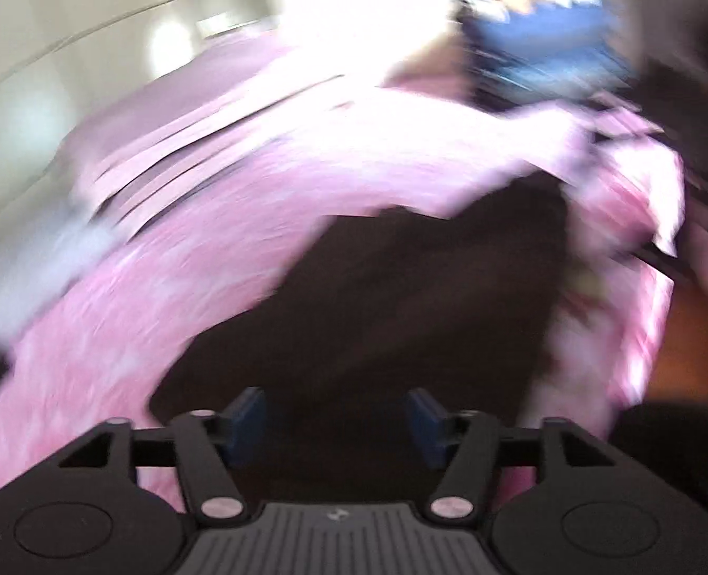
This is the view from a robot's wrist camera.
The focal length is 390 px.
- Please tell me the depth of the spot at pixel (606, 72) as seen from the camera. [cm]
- Estimated at 65.0 cm.
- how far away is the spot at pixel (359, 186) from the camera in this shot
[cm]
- The spot at pixel (359, 186) sits about 57.8 cm away.
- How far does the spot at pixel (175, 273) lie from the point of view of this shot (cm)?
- About 53.4 cm from the camera.
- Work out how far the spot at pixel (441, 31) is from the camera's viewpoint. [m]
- I'd say 1.116 m.
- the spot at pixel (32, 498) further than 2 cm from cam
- Yes.
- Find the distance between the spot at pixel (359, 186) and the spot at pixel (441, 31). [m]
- I get 0.950 m.
